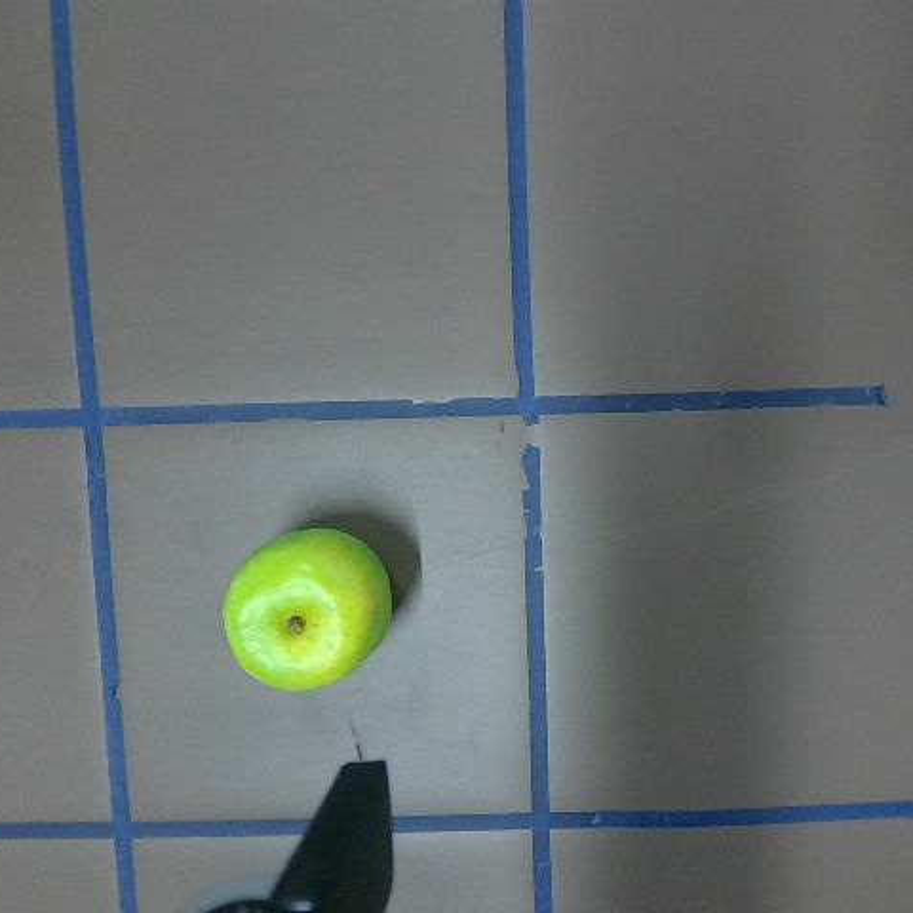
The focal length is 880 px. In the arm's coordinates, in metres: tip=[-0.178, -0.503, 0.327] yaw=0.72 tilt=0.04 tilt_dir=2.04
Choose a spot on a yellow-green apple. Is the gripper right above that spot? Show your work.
Yellow-green apple: at (309, 609)
Where the gripper would land: (606, 521)
Offset right in the picture ≈ -0.147 m
Offset up in the picture ≈ -0.031 m
Picture right, in the arm's axes = (cos(yaw), sin(yaw)) = (cos(0.72), sin(0.72)) = (0.752, 0.659)
Picture up, in the arm's axes = (-sin(yaw), cos(yaw)) = (-0.659, 0.752)
Move = offset right · picture right + offset up · picture up = -0.147 · (0.752, 0.659) + (-0.031) · (-0.659, 0.752) = (-0.090, -0.120) m
New position = tip + move = (-0.178, -0.503) + (-0.090, -0.120) = (-0.268, -0.623) m
Distance to move = √((-0.090)² + (-0.120)²) = 0.150 m
Lined up (within 0.02 m)? 0.150 ≥ 0.02, so no
